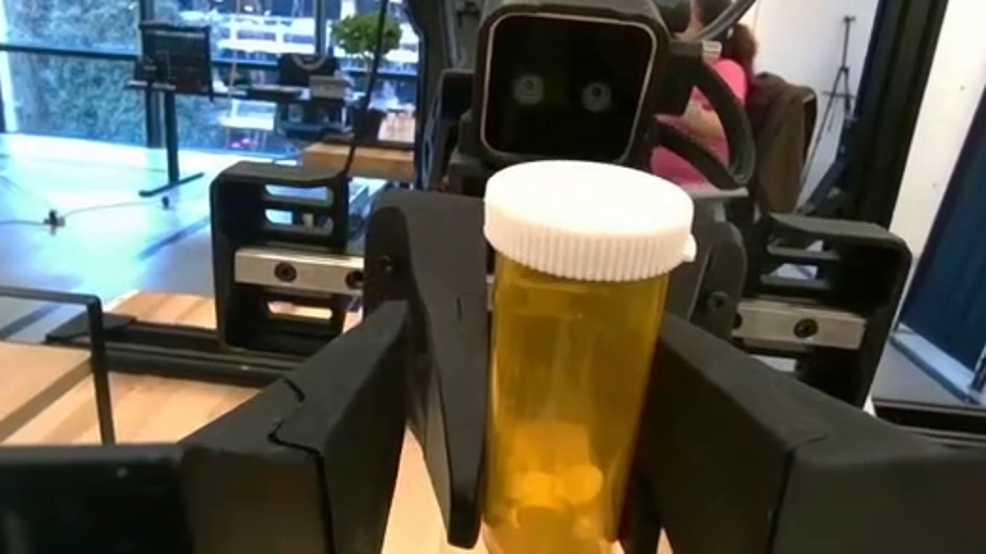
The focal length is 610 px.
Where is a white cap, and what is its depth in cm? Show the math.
Position in the image: (587, 221)
Edge pixels: (485, 220), (690, 220)
Apparent span = 690 − 485 = 205 px
Physical span ≈ 2.5 cm
Distance from the camera = focal length × physical span / apparent span = 610 × 2.5 / 205 = 7.4 cm
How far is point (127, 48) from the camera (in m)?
4.084
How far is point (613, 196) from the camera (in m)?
0.079
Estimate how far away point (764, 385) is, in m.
0.071
